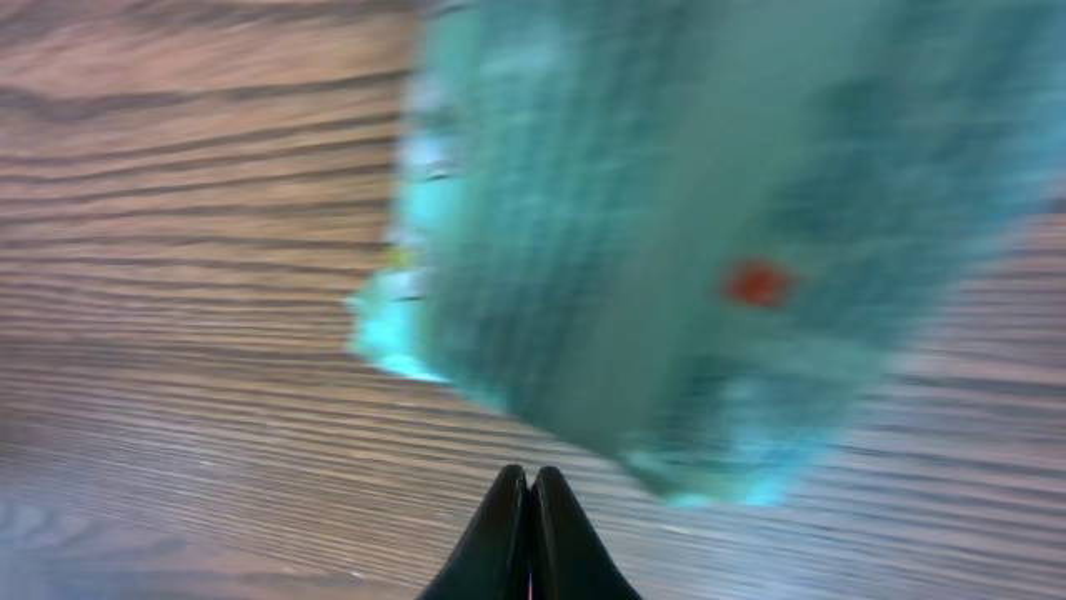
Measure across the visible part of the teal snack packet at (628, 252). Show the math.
True size ≈ 9.5 cm
Edge pixels: (390, 252), (993, 252)
Size in the image = 993 - 390 = 603 px
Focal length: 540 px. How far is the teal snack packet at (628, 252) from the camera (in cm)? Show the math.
Distance = focal length × true size / size in the image = 540 × 9.5 / 603 = 8.5 cm
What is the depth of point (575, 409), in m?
0.10
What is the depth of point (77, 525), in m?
0.23
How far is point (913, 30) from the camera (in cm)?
6.4
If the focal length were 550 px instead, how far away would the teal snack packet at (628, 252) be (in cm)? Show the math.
Distance = focal length × true size / size in the image = 550 × 9.5 / 603 = 8.7 cm
